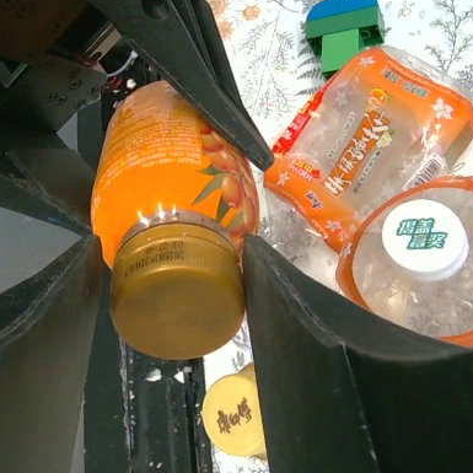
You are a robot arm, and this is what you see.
> With the yellow cap seen at (177,307) as the reference, is the white cap seen at (425,238) to its left or right in the image?
Right.
> Horizontal direction for moving the white cap seen at (425,238) to the orange bottle seen at (173,202)? (left/right)
Left.
> To put the orange bottle seen at (173,202) at the yellow cap seen at (177,307), which way in the frame must it move? Answer with up or down.
Down.
